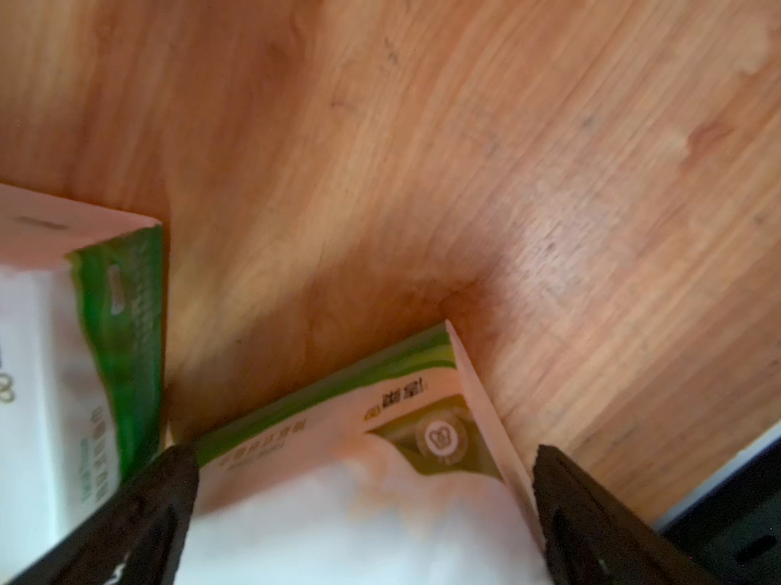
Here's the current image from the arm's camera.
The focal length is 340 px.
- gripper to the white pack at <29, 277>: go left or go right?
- From the hand's current position, the white pack at <29, 277> is to the left.
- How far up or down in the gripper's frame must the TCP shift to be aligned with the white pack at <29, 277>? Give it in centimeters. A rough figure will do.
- For the arm to point straight at the white pack at <29, 277>, its up/down shift in the gripper frame is 5 cm up.
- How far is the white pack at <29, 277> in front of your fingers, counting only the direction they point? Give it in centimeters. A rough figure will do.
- The forward distance from the fingertips along the gripper's pointing direction to the white pack at <29, 277> is 1 cm.
